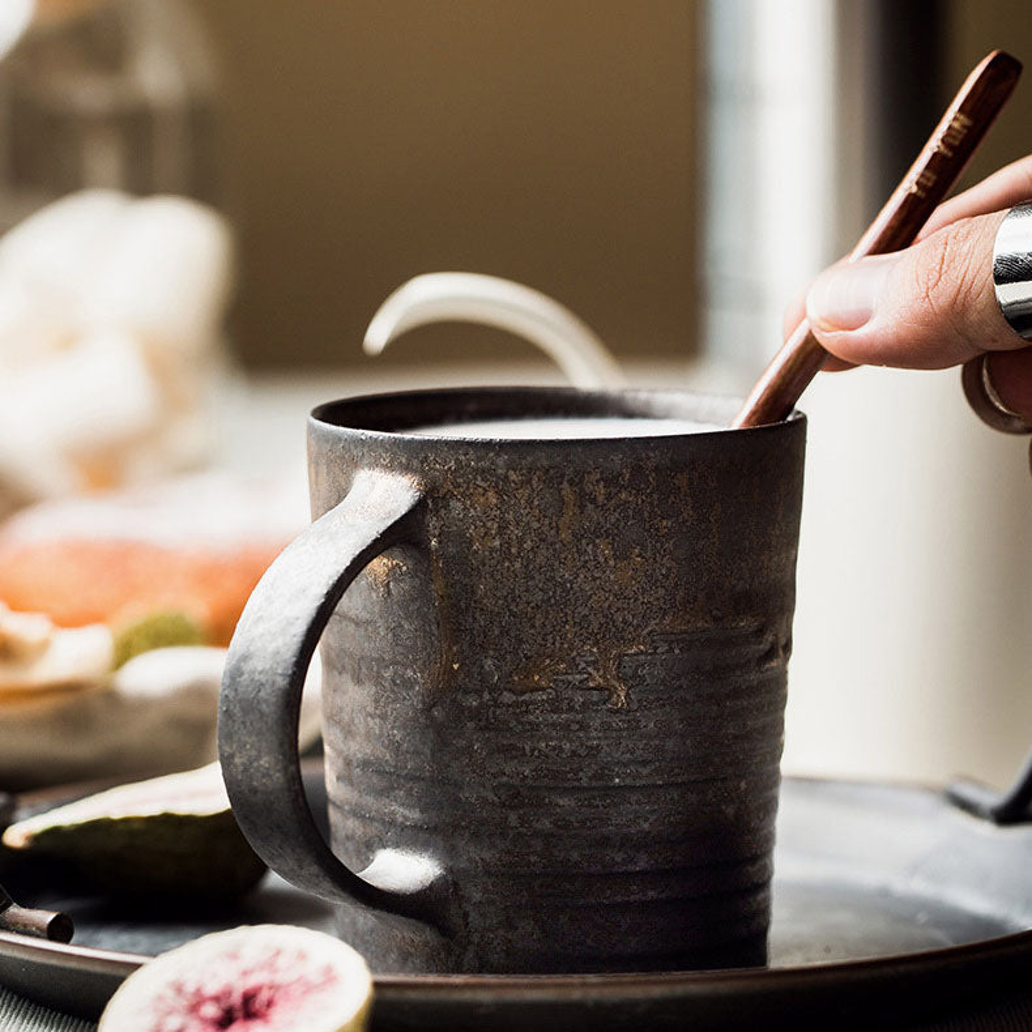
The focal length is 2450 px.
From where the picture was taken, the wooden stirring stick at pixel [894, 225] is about 0.442m away.
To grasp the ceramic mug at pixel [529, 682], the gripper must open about 0.091m.
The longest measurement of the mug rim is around 0.093m.
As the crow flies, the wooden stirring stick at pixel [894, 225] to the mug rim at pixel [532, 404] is 0.081m.
